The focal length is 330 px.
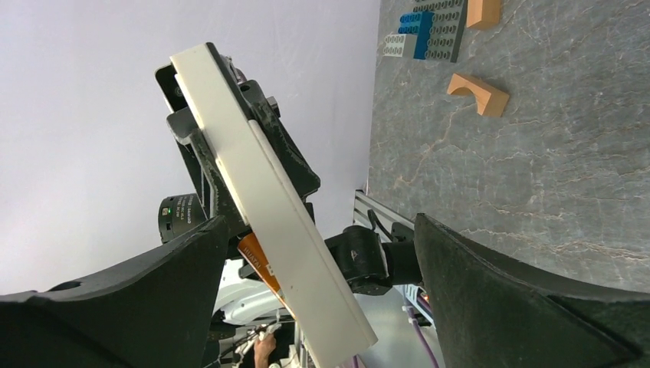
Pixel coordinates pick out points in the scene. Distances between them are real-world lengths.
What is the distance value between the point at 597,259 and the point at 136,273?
0.33 metres

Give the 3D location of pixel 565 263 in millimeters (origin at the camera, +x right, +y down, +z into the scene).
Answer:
(213, 70, 289)

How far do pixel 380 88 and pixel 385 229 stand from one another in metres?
0.28

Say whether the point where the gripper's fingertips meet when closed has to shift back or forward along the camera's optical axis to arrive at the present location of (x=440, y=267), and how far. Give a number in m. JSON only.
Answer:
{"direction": "back", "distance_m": 0.035}

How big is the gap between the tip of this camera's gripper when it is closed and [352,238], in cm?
30.2

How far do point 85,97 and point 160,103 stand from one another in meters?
0.13

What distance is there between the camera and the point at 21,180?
2.025 ft

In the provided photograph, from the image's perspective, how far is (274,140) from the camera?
0.15 m

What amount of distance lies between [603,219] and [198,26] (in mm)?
682

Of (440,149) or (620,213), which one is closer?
(620,213)

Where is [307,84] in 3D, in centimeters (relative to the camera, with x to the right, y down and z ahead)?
(-3.3, -21.2, 70.3)

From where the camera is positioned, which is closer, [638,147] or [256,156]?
[256,156]

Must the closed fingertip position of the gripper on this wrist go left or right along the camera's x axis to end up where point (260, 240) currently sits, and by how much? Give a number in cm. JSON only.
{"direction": "left", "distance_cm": 2.2}

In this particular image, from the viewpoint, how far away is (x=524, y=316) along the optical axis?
6.7cm

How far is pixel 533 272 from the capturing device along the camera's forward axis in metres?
0.08

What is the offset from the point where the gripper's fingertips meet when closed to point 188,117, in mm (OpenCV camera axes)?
(-90, -63, 74)

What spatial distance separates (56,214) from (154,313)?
0.74 m

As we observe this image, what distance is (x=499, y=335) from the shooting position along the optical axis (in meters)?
0.08

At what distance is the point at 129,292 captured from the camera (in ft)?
0.24

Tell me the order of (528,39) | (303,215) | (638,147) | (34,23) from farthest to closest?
(34,23), (528,39), (638,147), (303,215)

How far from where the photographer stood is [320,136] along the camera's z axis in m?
0.73

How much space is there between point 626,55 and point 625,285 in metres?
0.17

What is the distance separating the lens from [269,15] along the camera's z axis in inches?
25.95

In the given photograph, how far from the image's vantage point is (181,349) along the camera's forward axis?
0.10m

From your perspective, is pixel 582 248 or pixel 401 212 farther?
pixel 401 212

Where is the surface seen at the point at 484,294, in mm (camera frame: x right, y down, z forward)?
(41, 28, 83)

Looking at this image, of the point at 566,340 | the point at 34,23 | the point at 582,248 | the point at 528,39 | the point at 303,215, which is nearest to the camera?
the point at 566,340
